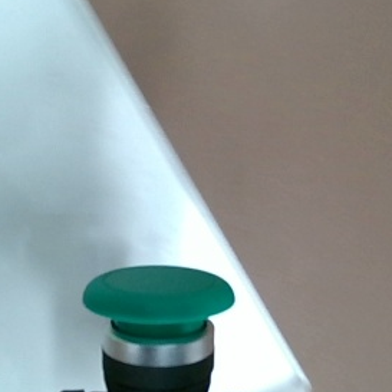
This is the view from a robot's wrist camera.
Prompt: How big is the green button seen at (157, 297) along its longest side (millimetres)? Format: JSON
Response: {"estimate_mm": 38}

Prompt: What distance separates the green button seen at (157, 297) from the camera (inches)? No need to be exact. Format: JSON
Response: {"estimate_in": 5}

